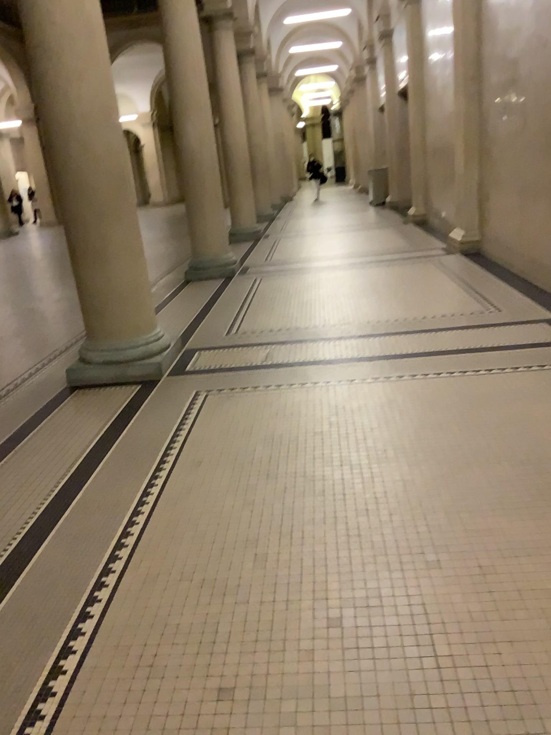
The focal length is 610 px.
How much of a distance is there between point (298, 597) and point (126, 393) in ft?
8.12

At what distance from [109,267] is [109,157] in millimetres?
749

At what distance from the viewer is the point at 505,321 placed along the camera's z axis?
485 cm

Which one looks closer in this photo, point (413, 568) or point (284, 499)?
point (413, 568)

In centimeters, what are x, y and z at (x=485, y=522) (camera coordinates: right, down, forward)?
(81, 62, 234)

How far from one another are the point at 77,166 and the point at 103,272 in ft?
2.43

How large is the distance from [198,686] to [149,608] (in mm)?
397

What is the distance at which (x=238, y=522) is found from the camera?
2527 mm

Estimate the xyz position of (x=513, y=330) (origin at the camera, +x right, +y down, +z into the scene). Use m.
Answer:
(1.82, -0.22, 4.63)

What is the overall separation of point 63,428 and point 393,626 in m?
2.51

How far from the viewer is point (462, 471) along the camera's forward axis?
273 cm

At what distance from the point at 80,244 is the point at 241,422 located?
1931mm

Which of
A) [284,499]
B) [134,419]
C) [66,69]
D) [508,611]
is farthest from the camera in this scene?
[66,69]

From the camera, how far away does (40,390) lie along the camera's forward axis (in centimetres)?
441

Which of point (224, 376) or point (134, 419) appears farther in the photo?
point (224, 376)

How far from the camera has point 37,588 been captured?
7.34 ft

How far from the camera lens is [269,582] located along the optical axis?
2141 millimetres

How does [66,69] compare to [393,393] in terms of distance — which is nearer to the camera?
[393,393]

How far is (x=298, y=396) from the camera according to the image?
150 inches

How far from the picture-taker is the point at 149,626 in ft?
6.53

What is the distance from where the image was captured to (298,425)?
3404 mm

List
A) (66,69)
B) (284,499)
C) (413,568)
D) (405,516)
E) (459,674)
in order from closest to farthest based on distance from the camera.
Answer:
(459,674) → (413,568) → (405,516) → (284,499) → (66,69)

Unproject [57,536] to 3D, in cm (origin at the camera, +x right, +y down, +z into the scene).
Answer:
(-91, 74, 255)
